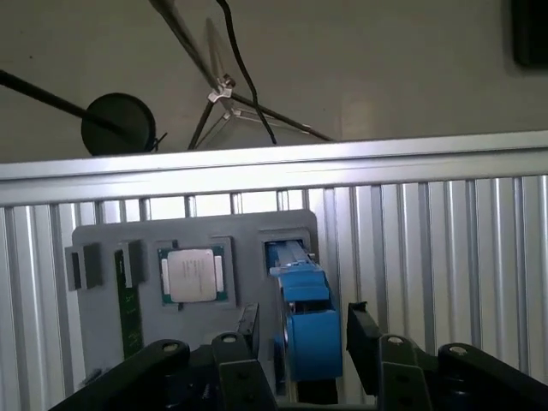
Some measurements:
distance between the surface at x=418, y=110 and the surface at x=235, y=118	59.4 centimetres
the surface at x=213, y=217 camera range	28.0 centimetres
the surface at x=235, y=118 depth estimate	107.1 centimetres
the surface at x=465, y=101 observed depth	109.7 centimetres
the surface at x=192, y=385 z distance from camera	10.1 centimetres
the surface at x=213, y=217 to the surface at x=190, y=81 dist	93.9 centimetres
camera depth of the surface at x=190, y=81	109.0 centimetres
